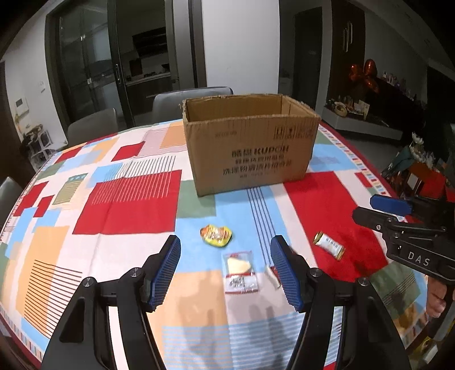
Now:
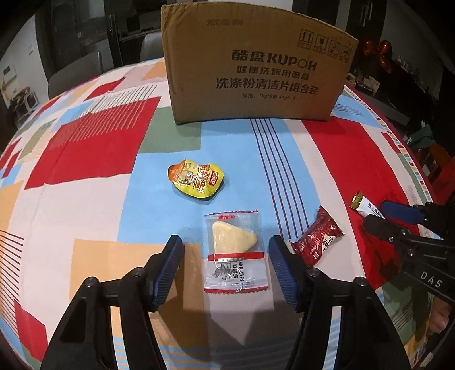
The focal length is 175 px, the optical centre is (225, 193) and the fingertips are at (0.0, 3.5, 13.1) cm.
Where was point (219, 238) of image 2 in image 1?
[231, 266]
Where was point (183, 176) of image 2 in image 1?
[209, 235]
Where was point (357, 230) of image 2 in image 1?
[318, 258]
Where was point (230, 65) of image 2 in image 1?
[231, 160]
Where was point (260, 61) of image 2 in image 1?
[249, 154]
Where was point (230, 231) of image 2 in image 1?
[237, 262]
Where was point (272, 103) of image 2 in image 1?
[260, 177]
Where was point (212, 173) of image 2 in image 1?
[225, 232]
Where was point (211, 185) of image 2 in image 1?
[225, 239]
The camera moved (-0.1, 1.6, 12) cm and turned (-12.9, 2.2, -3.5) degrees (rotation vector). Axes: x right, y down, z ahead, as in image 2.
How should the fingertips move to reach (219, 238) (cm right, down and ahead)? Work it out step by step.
In image 1: (231, 266)
Lens distortion: too large to triangulate
Estimated depth ≈ 12.1 cm
Right of the camera = (x - centre x) * depth / focal length = (219 - 225) * 12.1 / 175 = -0.4 cm
Down from the camera = (y - centre y) * depth / focal length = (238 - 193) * 12.1 / 175 = 3.1 cm
Offset = (right, down, depth) - fingertips = (-0.4, 3.1, 12.1) - (0.0, 3.5, 13.1) = (-0.4, -0.4, -1.0) cm
Would the fingertips close on that exact spot? yes
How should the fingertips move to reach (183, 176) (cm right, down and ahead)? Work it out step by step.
In image 1: (209, 235)
Lens distortion: small
Without the rotation = (209, 235) rotated by (12.9, -2.2, 3.5) degrees = (201, 194)
Disparity in x = 201 - 183 = 18 px
Pixels from centre = 201 - 225 = -24 px
Depth = (focal length * move right - pixels from centre * move ahead) / disparity = (175 * (-0.1) - (-24) * 12) / 18 = (-17.5 - (-288)) / 18 = 270.5 / 18 = 15.0 cm
Right of the camera = (x - centre x) * depth / focal length = (183 - 225) * 15.0 / 175 = -3.6 cm
Down from the camera = (y - centre y) * depth / focal length = (176 - 193) * 15.0 / 175 = -1.5 cm
Offset = (right, down, depth) - fingertips = (-3.6, -1.5, 15.0) - (0.0, 3.5, 13.1) = (-3.6, -5.0, 1.9) cm
Would the fingertips close on that exact spot? no
